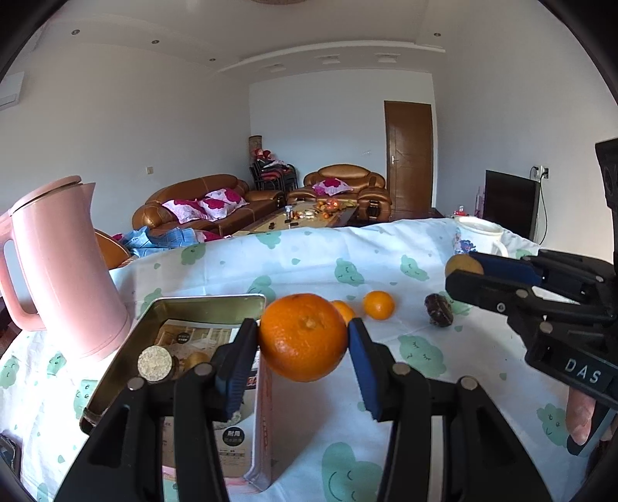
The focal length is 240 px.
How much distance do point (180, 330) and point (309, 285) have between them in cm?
19.5

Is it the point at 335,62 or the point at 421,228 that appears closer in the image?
the point at 421,228

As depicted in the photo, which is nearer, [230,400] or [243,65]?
[230,400]

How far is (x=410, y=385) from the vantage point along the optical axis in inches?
2.60

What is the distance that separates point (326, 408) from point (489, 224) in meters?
0.418

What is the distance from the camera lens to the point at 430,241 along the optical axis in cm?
41.9

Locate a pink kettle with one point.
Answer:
(62, 270)

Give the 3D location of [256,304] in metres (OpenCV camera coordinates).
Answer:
(-0.053, 0.045, 0.264)

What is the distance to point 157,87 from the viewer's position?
1.922 m

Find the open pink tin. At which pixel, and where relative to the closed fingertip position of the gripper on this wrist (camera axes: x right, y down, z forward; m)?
[209, 305], offset (-0.112, 0.015, 0.135)

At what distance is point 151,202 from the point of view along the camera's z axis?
2193 millimetres

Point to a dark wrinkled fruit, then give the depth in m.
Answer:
[439,315], 0.237 m

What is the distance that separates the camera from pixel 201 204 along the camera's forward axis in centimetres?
243.6

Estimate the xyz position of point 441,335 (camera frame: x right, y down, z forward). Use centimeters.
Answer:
(16.5, 8.4, 23.7)

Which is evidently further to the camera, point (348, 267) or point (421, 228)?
point (421, 228)

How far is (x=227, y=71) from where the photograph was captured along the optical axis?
9.639 feet

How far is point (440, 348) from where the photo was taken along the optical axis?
0.717ft

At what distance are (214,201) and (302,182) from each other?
2.206 m

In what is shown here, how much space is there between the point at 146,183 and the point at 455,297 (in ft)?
9.866

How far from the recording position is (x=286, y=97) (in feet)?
12.124
